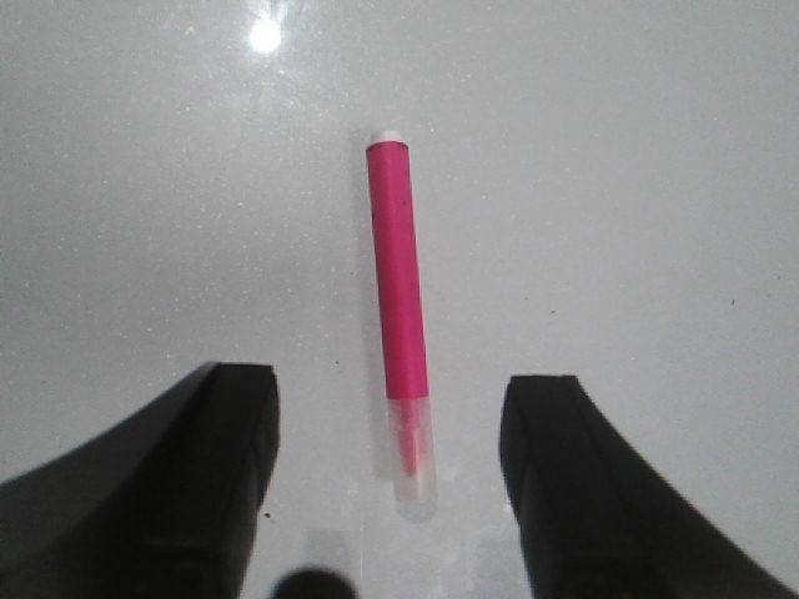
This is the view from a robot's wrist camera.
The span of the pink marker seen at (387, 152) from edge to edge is 1.4 cm.
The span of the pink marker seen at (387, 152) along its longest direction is 13.7 cm.
